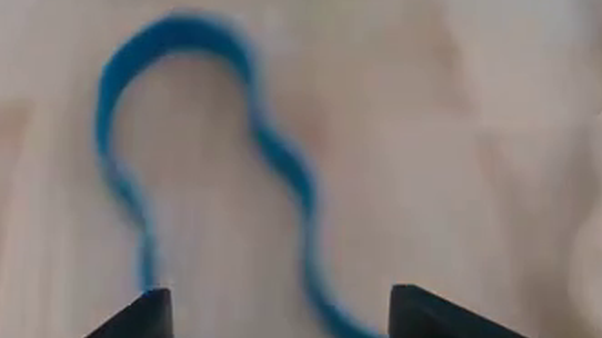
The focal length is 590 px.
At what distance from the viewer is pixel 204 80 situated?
189mm

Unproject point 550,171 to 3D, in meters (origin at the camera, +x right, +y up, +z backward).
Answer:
(0.071, -0.001, -0.182)

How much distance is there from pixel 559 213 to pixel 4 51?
17.9 centimetres

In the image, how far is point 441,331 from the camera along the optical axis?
0.087 m

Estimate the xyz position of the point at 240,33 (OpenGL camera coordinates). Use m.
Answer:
(-0.021, 0.046, -0.203)

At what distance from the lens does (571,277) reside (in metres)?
0.163

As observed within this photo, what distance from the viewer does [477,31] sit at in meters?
0.213

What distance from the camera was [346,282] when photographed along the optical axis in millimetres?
156

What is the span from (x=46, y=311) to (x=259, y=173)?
0.070 m

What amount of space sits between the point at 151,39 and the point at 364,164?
8.0cm

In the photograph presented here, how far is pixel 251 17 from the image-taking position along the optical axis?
0.680 ft

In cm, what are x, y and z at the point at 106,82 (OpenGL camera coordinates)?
(-6.1, 2.7, -17.9)

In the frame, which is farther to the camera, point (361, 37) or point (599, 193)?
point (361, 37)

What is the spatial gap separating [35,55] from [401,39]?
0.123 m

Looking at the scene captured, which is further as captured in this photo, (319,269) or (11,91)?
(11,91)

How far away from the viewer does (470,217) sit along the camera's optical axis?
6.72 inches

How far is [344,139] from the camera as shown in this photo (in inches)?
7.16

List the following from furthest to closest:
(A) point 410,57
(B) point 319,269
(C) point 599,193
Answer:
(A) point 410,57
(C) point 599,193
(B) point 319,269

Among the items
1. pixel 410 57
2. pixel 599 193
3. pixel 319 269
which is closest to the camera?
pixel 319 269

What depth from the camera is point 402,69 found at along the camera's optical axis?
20.0 centimetres

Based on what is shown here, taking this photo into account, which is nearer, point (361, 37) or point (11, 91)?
point (11, 91)

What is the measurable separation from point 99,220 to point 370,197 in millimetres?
77

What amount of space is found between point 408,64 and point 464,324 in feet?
0.414
